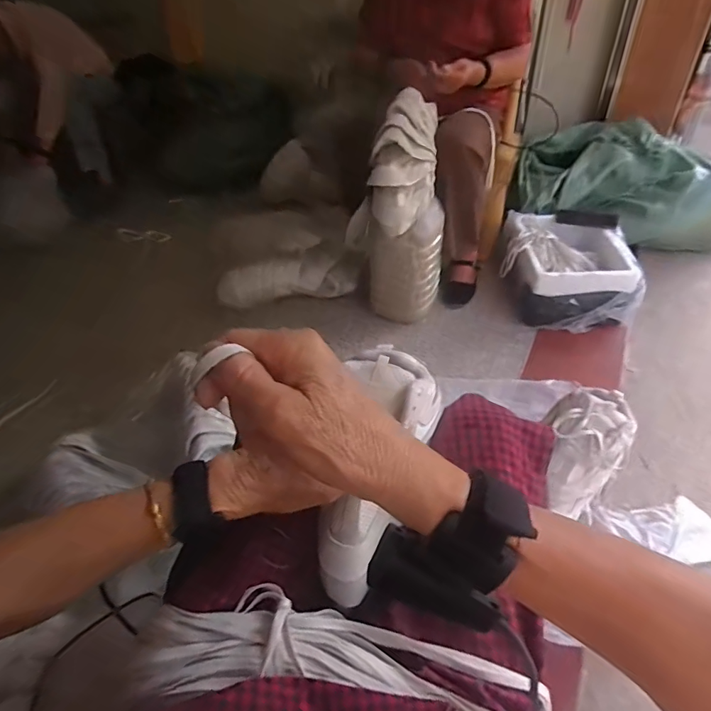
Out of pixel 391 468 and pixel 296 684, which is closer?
pixel 391 468

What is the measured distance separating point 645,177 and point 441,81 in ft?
2.419

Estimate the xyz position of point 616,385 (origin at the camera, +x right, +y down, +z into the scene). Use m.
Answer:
(0.623, 0.072, 1.091)

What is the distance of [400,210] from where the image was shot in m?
1.013

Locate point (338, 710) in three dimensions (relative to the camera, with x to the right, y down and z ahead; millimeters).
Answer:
(-11, 239, 308)

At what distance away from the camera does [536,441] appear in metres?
0.447

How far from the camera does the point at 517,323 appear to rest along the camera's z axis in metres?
1.270

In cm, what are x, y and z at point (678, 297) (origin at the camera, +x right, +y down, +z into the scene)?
(93.9, -16.8, 132.7)

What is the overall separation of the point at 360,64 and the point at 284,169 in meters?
0.544

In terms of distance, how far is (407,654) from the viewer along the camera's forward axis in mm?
359

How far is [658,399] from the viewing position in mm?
1060

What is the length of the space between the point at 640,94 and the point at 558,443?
1532 millimetres

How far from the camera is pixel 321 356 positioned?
0.757ft

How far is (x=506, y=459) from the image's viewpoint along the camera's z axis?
418 millimetres

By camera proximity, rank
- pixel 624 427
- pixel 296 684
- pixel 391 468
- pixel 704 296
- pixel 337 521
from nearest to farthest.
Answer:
pixel 391 468 → pixel 296 684 → pixel 337 521 → pixel 624 427 → pixel 704 296

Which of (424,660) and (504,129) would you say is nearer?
(424,660)

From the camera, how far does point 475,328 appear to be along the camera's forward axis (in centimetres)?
128.5

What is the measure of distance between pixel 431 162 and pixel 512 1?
485 mm

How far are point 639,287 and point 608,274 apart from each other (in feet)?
0.280

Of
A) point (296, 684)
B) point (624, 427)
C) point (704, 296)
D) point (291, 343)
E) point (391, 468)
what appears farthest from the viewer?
point (704, 296)

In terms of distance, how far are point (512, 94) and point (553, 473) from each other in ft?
3.773

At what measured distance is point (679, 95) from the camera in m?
1.607
